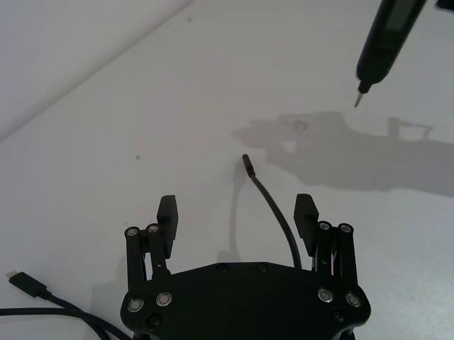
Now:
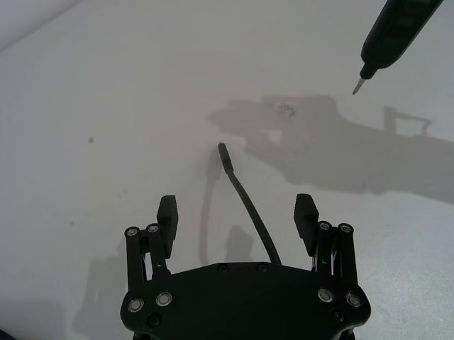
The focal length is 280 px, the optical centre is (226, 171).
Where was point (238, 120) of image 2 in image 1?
[259, 135]
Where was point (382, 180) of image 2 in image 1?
[388, 179]
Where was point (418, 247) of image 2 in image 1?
[423, 236]
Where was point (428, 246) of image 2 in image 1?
[433, 234]
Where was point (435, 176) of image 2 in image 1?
[438, 174]
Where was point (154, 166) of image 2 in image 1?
[190, 176]
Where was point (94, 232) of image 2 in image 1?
hidden
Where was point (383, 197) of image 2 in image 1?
[389, 194]
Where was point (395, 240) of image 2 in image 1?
[402, 230]
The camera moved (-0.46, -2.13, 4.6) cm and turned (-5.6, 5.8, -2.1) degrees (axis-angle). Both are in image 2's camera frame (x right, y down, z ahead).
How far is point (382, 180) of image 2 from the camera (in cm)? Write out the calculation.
In image 1: (388, 179)
Lens distortion: small
With the camera's turn undone = (388, 179) rotated by (5.6, -5.8, 2.1) degrees = (352, 157)
Disparity in x = 352 - 382 = -30 px
Pixels from centre = 352 - 226 = 126 px
Depth = (focal length · move right - pixels from centre · move ahead) / disparity = (280 · (-0.46) - 126 · 4.6) / (-30) = (-128.8 - 579.6) / (-30) = -708.4 / (-30) = 23.6 cm
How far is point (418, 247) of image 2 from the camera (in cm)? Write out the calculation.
In image 1: (423, 236)
Lens distortion: small
With the camera's turn undone = (423, 236) rotated by (5.6, -5.8, 2.1) degrees = (379, 211)
Disparity in x = 379 - 418 = -39 px
Pixels from centre = 379 - 226 = 153 px
Depth = (focal length · move right - pixels from centre · move ahead) / disparity = (280 · (-0.46) - 153 · 4.6) / (-39) = (-128.8 - 703.8) / (-39) = -832.6 / (-39) = 21.3 cm
